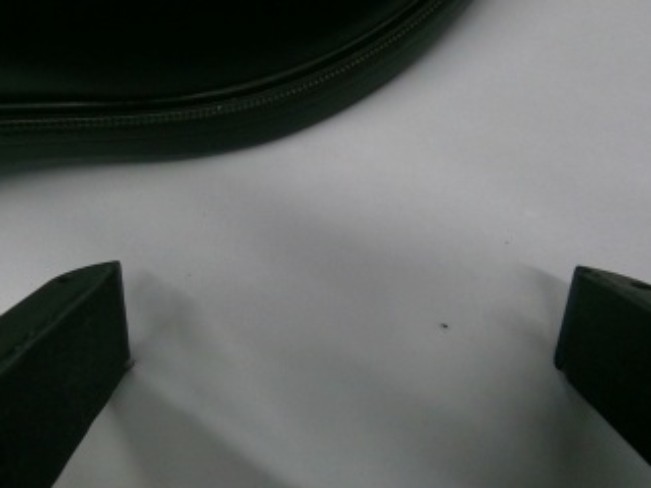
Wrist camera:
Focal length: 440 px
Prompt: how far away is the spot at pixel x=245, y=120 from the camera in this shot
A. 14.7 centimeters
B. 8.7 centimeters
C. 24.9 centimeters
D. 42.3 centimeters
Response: A.

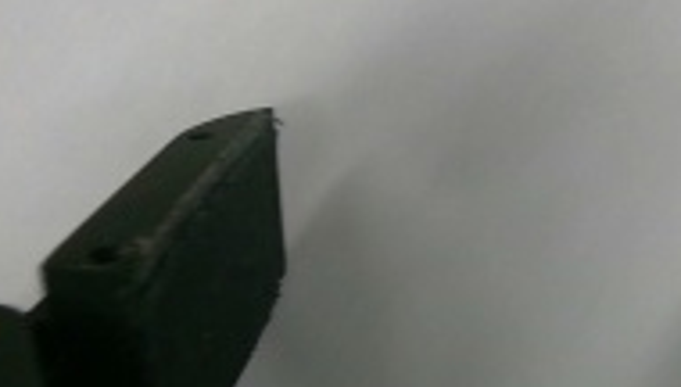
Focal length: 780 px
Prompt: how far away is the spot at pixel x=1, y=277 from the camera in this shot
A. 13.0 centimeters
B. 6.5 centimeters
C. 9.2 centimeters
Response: A.

